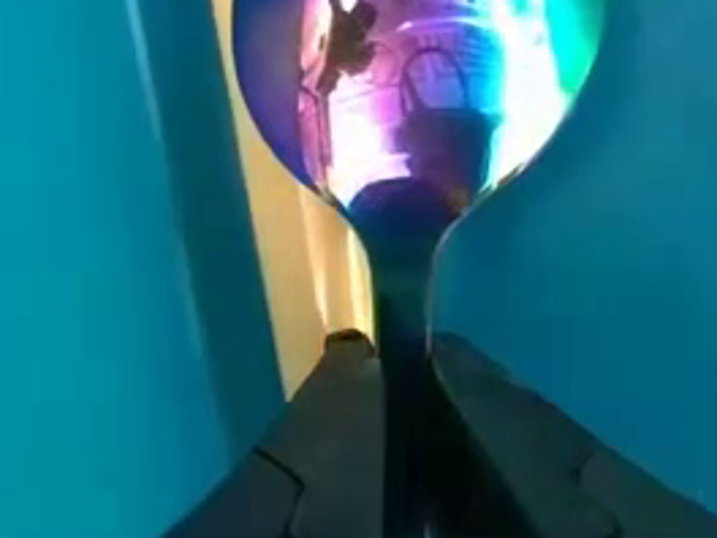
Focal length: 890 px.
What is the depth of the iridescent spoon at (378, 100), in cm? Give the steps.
Actual span ≈ 3.5 cm
Edges: (234, 41), (528, 162)
Span in the image = sqrt((528 - 234)^2 + (162 - 41)^2) = 318 px
Depth = focal length * actual span / span in the image = 890 * 3.5 / 318 = 9.8 cm
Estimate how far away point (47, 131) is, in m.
0.14
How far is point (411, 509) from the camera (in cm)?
9.8
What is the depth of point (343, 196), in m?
0.10
